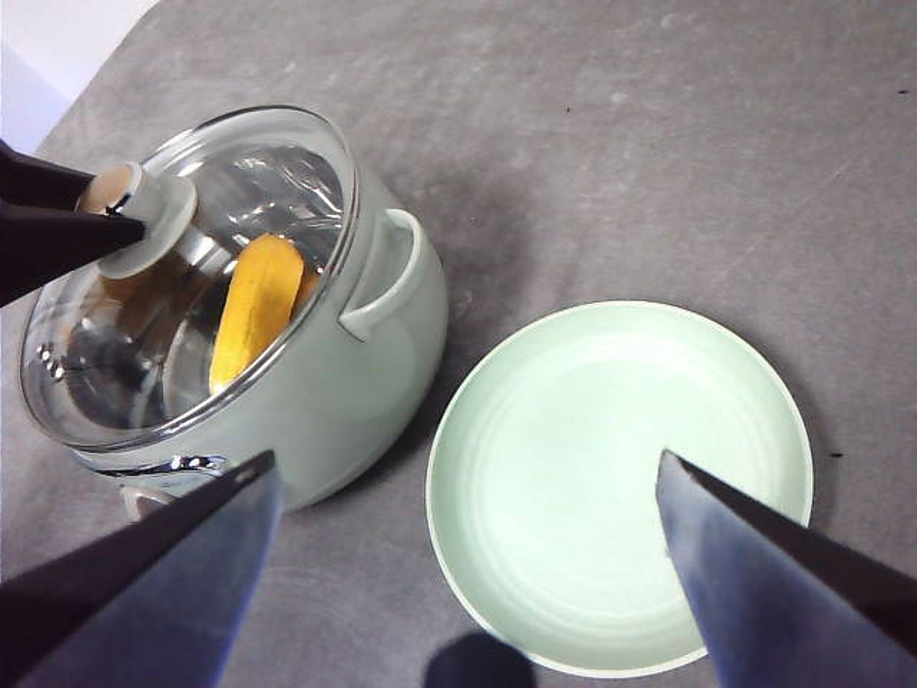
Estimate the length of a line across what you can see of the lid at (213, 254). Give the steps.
Real span ≈ 23.7 cm
Opposite edges: (64, 440), (323, 119)
Apparent span = √((323 - 64)² + (440 - 119)²) = 412 px
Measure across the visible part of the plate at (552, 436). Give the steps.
Real span ≈ 19.9 cm
Opposite edges: (493, 634), (729, 332)
Apparent span = √((729 - 493)² + (634 - 332)²) = 383 px
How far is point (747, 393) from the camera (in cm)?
33.7
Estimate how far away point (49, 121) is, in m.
1.03
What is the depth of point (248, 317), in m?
0.42
